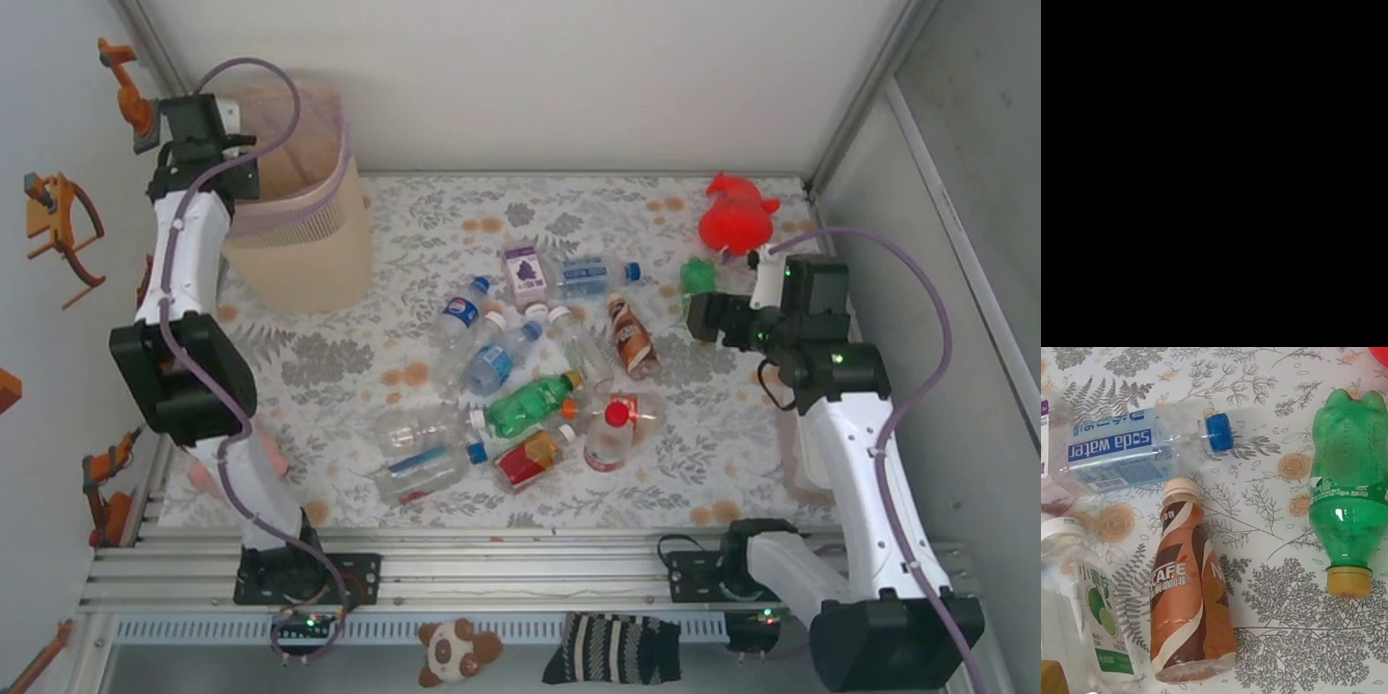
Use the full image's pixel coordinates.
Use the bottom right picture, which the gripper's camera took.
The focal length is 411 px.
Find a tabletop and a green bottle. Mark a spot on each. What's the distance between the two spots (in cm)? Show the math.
Tabletop: at (1326, 637), depth ≈ 31.1 cm
Green bottle: at (1352, 485), depth ≈ 28.5 cm
Gap in the image plane ≈ 11.3 cm
Depth gap = 31.1 − 28.5 = 2.6 cm
Distance = √(gap in the image plane² + depth gap²) = √(11.3² + 2.6²) = 11.6 cm
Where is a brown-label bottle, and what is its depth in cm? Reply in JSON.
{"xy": [1188, 595], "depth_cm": 28.3}
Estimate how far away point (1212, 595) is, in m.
0.293
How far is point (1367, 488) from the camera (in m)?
0.284
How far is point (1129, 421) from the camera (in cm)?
35.2
